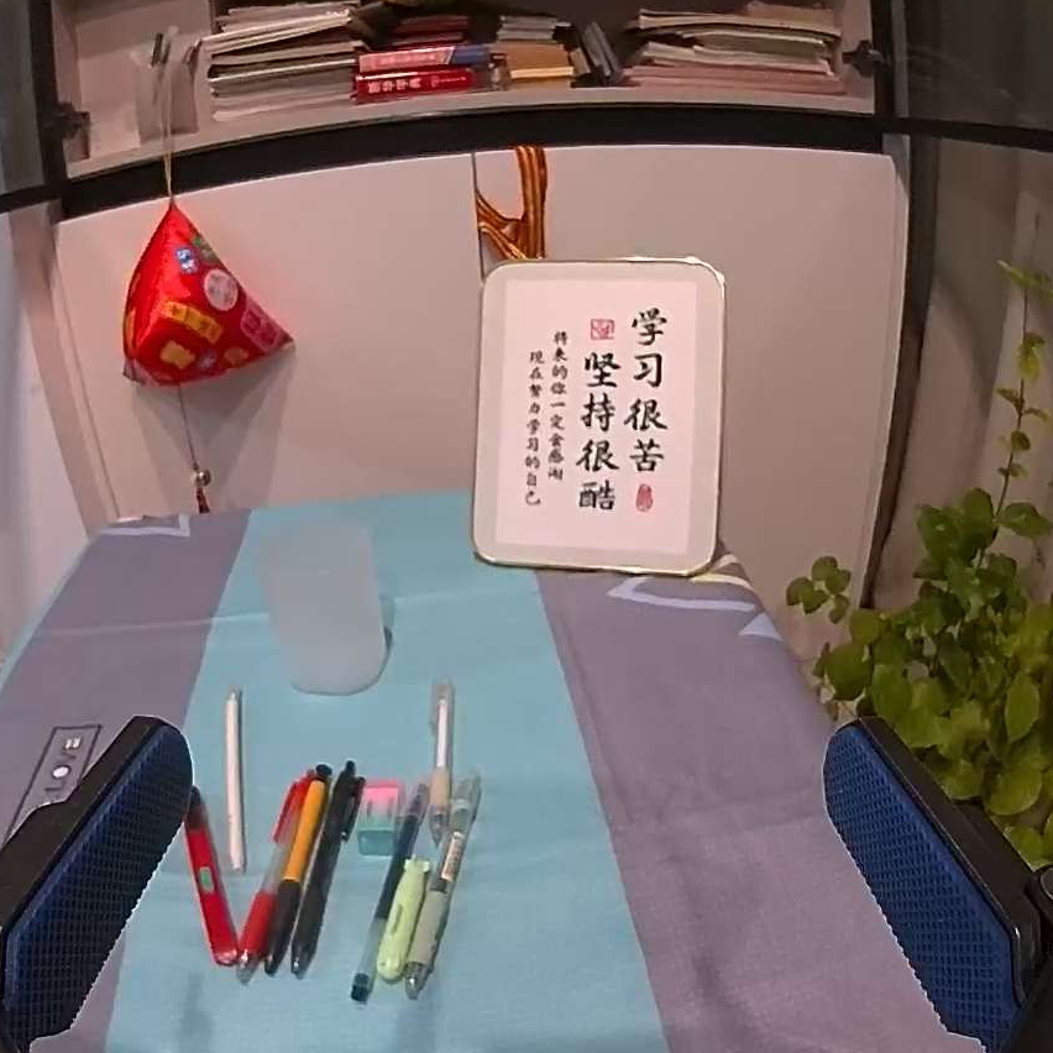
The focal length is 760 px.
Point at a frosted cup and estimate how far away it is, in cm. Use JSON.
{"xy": [320, 585], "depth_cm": 43.4}
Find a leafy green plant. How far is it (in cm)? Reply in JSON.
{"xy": [1021, 696], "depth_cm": 56.3}
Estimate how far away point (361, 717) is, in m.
0.451
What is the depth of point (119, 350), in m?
0.832
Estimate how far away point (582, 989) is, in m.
0.279
